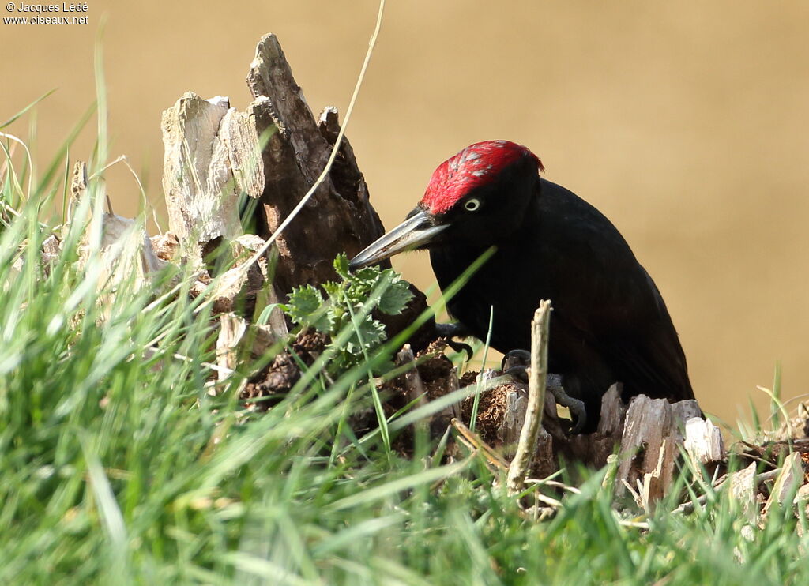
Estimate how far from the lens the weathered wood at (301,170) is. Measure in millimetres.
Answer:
891
